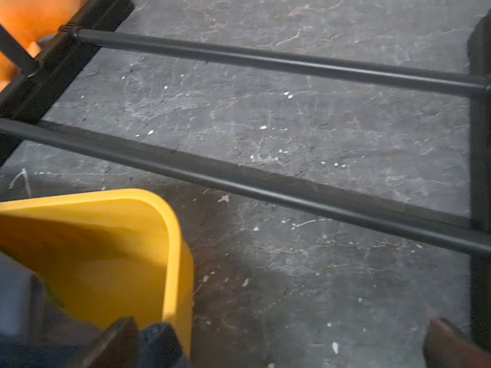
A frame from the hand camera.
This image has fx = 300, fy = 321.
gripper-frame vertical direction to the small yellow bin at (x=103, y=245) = down
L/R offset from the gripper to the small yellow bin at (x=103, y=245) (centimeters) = 16.2 left
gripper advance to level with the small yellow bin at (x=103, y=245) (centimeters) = 13.8
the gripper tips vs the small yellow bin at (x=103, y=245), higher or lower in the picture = lower
